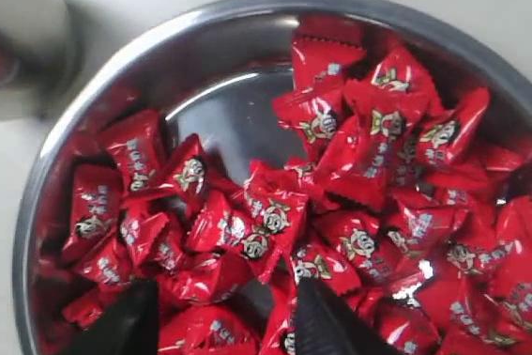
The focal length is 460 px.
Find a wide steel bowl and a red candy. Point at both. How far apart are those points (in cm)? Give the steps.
Wide steel bowl: at (211, 66), depth ≈ 20.2 cm
Red candy: at (97, 183), depth ≈ 21.4 cm
Difference across the image ≈ 7.4 cm
Depth difference = 21.4 − 20.2 = 1.2 cm
Straight-line distance = √(difference across the image² + depth difference²) = √(7.4² + 1.2²) = 7.5 cm
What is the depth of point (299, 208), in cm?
18.6
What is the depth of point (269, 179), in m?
0.20
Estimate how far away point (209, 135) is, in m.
0.22
